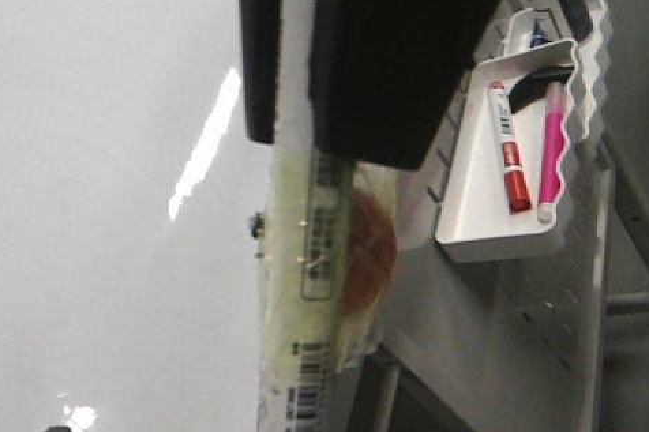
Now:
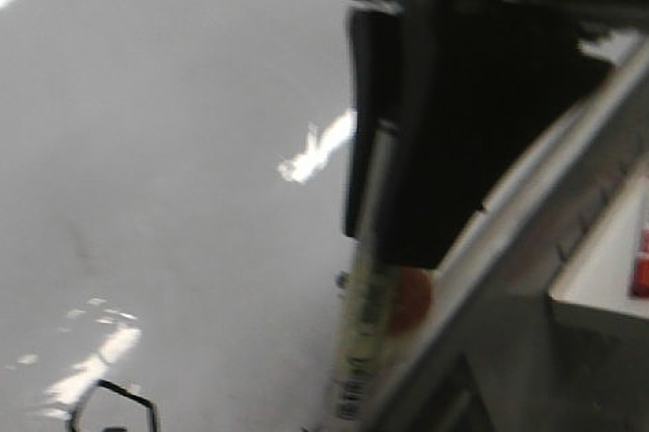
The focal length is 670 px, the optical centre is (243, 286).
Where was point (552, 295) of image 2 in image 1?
[441, 239]
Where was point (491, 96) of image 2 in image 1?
moved
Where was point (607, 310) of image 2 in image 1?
[495, 236]
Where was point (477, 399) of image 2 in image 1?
[406, 370]
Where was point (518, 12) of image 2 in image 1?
moved
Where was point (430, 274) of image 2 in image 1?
moved
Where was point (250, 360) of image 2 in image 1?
out of view
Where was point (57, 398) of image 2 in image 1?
out of view
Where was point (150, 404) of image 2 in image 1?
out of view
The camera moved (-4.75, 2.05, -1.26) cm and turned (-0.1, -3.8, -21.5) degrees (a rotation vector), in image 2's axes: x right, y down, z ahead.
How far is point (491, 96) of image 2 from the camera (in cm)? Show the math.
In image 1: it moved, so can't triangulate
Estimated depth ≈ 16.6 cm
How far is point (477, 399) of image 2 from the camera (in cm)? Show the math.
In image 1: (406, 370)
Lens distortion: small
Without the rotation = (406, 370) rotated by (0.1, 3.8, 21.5) degrees = (410, 433)
Shift in x = 410 - 477 = -67 px
Pixels from centre = 410 - 243 = 167 px
Depth = (focal length × move right - pixels from centre × move ahead) / shift = (670 × (-4.75) - 167 × (-1.26)) / (-67) = (-3182.5 - (-210.42)) / (-67) = -2972.08 / (-67) = 44.4 cm
